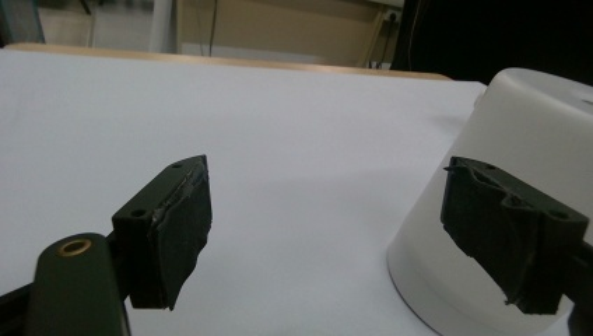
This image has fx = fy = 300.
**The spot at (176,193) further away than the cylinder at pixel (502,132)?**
no

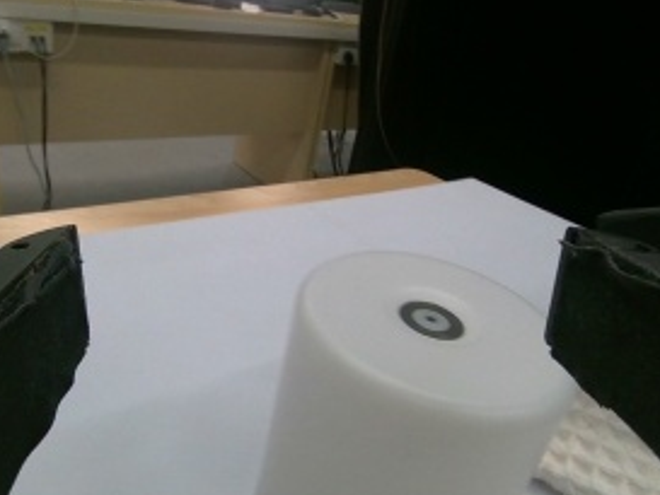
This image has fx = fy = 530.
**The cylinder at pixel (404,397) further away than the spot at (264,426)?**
no

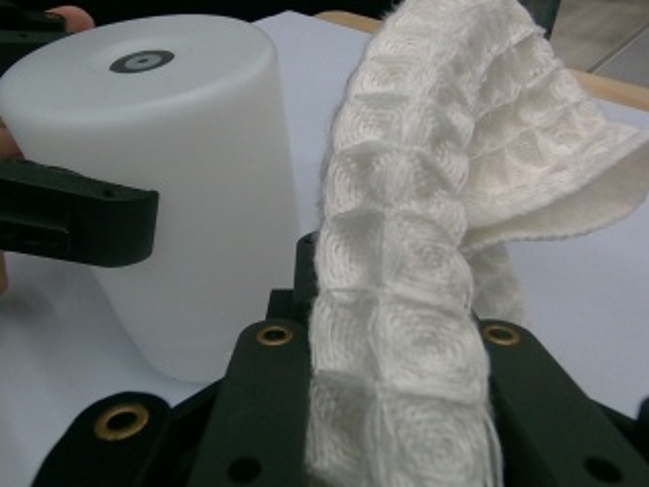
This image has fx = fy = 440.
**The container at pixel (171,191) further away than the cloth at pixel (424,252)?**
yes

